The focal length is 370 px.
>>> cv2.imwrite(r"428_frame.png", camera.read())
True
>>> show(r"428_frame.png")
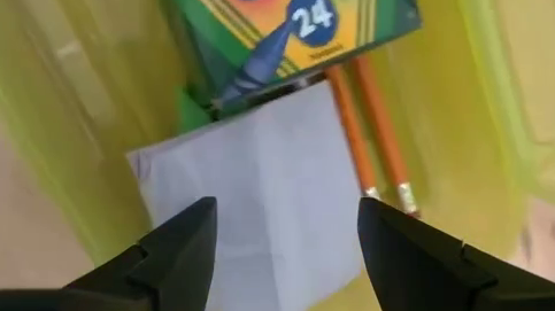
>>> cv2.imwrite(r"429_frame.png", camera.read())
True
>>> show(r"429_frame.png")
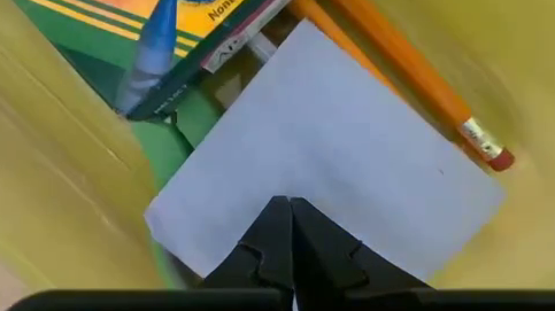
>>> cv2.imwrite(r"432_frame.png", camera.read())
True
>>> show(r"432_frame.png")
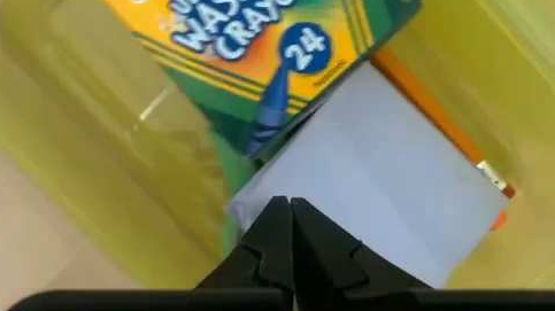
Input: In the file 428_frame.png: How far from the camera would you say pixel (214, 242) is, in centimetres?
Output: 9.9 centimeters.
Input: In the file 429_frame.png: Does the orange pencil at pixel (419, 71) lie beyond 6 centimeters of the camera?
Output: Yes.
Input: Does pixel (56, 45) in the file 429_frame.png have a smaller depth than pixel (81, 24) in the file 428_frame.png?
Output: Yes.
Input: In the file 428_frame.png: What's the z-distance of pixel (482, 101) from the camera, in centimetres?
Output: 14.7 centimeters.
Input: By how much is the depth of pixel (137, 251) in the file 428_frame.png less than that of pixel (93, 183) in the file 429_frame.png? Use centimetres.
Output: 5.7 centimeters.
